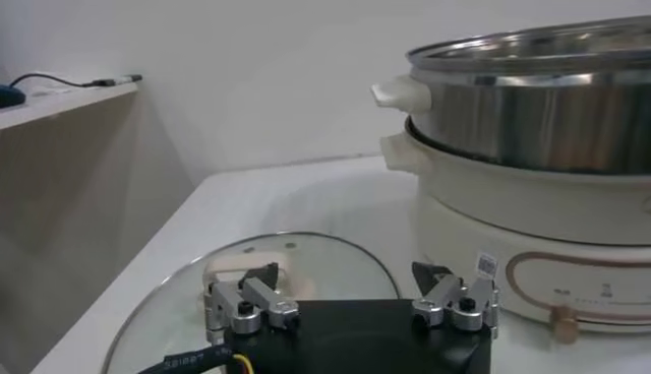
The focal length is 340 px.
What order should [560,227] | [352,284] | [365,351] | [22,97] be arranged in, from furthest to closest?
[22,97] > [352,284] > [560,227] > [365,351]

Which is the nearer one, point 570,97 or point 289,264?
point 570,97

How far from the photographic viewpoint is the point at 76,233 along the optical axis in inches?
32.14

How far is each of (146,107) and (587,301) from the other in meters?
0.749

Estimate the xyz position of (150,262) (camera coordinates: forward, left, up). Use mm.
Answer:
(456, 240, -96)

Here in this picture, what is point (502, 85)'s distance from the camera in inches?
8.69

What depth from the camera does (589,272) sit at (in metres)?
0.241

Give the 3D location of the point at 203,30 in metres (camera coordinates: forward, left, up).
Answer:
(0.614, 0.224, 0.297)

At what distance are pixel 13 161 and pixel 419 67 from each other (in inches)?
35.00

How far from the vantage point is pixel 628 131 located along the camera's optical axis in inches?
7.67

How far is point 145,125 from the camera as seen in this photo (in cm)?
69.4

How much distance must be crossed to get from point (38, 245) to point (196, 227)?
606mm

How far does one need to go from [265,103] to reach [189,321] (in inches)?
17.68

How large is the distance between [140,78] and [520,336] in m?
0.727

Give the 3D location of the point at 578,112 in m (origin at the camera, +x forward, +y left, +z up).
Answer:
(0.201, -0.153, 0.048)

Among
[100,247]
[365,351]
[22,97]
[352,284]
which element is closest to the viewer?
[365,351]

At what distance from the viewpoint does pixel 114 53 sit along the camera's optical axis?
0.635 meters

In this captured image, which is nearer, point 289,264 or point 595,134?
point 595,134

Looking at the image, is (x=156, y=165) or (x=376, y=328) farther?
(x=156, y=165)

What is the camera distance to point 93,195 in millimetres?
769

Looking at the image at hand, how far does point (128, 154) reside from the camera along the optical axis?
2.372ft

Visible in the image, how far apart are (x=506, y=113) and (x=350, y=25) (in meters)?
0.456

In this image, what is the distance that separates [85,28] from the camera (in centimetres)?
61.7
